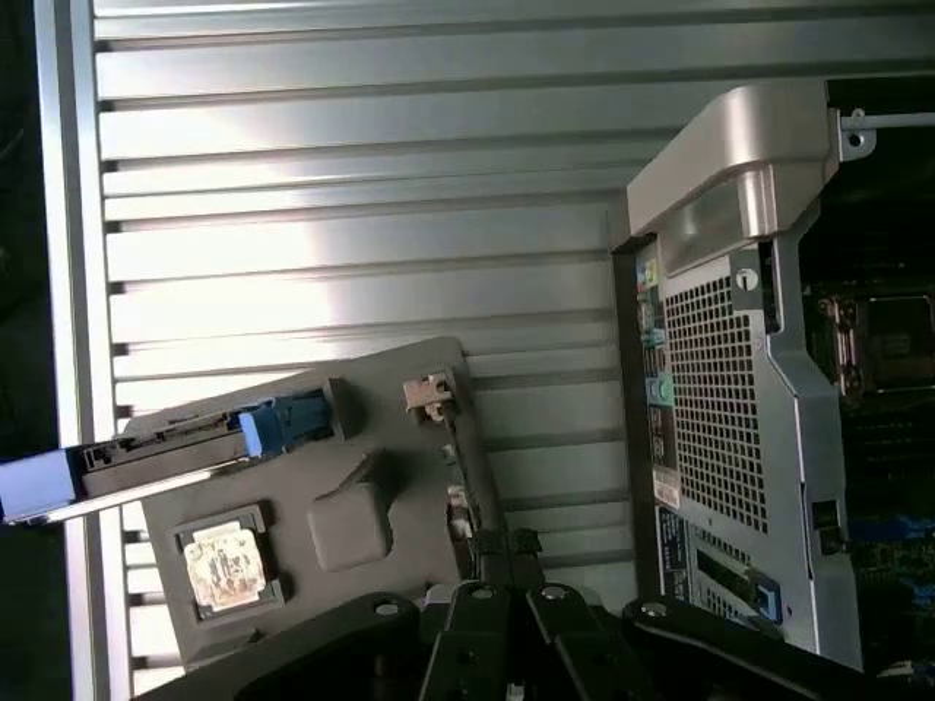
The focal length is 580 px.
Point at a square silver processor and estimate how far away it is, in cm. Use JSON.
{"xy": [222, 555], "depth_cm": 34.3}
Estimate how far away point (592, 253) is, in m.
0.38
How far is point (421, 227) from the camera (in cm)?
37.7
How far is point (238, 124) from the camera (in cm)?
37.4
